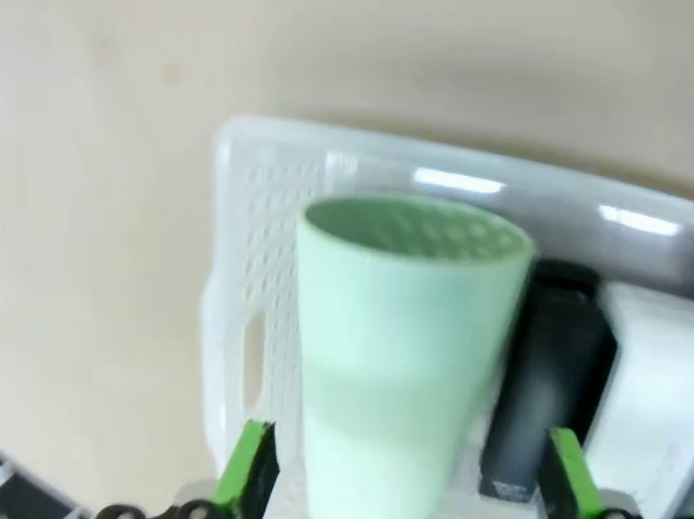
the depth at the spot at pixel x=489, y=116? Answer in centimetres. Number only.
20.1

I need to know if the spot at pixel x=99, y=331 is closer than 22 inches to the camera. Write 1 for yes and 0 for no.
1

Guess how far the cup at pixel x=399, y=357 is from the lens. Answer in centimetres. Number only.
14.6

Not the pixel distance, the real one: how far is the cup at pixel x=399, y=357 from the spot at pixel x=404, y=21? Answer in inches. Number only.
5.8

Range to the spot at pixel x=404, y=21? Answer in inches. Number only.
8.0

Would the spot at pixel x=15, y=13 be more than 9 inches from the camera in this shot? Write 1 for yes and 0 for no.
1

